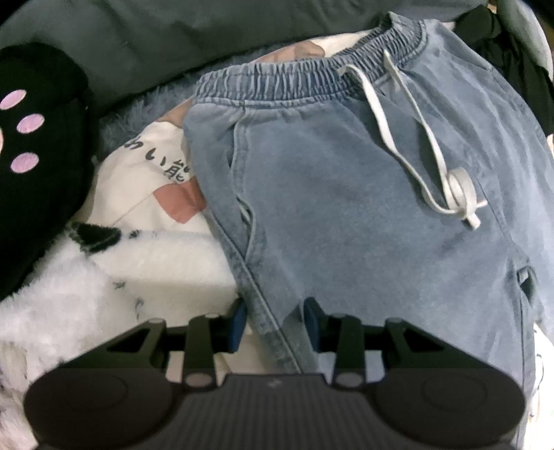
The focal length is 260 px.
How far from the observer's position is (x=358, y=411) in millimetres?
45

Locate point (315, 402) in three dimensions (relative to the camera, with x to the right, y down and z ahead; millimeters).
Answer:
(9, 39, 49)

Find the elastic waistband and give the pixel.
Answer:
(311, 76)

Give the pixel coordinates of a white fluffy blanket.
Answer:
(121, 269)

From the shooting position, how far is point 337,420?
1.68 inches

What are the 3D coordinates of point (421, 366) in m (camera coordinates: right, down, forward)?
(0.040, 0.038, 0.057)

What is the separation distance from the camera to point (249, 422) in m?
0.04

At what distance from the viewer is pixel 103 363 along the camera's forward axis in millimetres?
56

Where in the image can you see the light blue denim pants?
(346,207)

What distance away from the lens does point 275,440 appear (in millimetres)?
38

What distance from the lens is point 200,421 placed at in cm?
4.2

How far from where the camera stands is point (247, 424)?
4.2cm

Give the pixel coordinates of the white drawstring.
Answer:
(431, 141)

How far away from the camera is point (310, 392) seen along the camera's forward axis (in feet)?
0.17

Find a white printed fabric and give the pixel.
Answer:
(145, 179)
